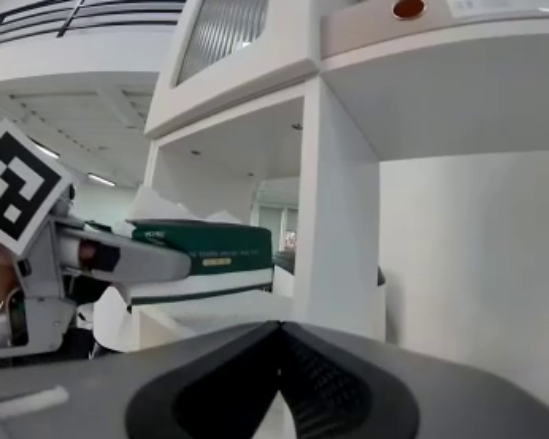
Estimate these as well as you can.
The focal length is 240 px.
nearer the camera, the surface at (x=308, y=200) or the pack at (x=195, y=248)	surface at (x=308, y=200)
range to the surface at (x=240, y=287) (mm)	243
direct distance the surface at (x=195, y=252)–the pack at (x=195, y=248) (mm)	4
